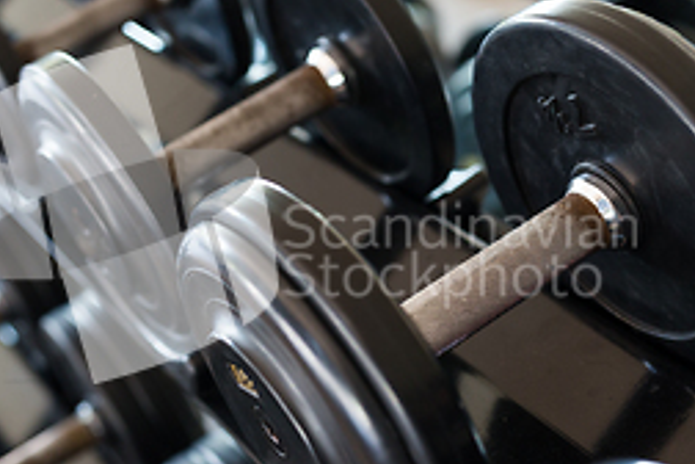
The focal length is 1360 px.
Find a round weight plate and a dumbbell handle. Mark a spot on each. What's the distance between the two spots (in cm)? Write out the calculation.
Round weight plate: pixel (337, 390), depth ≈ 52.7 cm
Dumbbell handle: pixel (514, 266), depth ≈ 64.4 cm
Gap in the image plane ≈ 9.8 cm
Depth gap = 64.4 - 52.7 = 11.7 cm
Total distance = sqrt(gap in the image plane^2 + depth gap^2) = sqrt(9.8^2 + 11.7^2) = 15.3 cm
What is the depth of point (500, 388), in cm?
66.5
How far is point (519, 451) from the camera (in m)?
0.63
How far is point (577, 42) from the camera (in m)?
0.60
